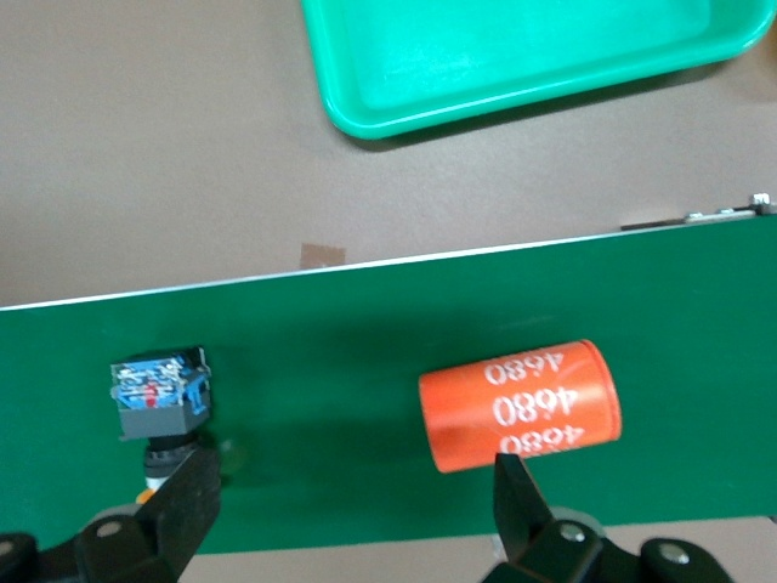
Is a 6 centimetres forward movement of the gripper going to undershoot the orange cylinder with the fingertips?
nope
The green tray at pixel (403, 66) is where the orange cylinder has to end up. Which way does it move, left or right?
left
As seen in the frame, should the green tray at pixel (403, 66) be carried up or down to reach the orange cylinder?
down
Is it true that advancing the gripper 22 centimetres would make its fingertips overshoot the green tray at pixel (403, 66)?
yep
